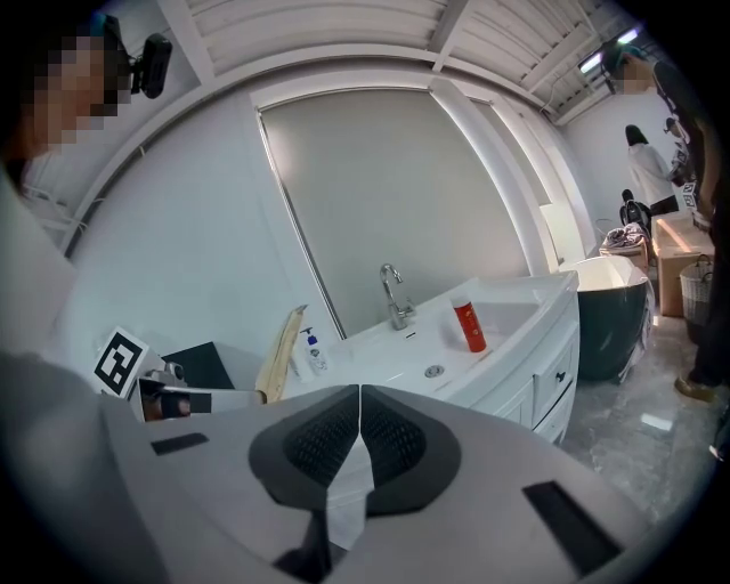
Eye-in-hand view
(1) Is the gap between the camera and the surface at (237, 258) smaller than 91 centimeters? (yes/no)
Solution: Yes.
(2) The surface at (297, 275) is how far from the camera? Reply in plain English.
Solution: The surface at (297, 275) sits 65.3 centimeters from the camera.
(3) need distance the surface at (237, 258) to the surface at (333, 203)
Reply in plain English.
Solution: Taking depth into account, the surface at (237, 258) and the surface at (333, 203) are 53.1 centimeters apart.
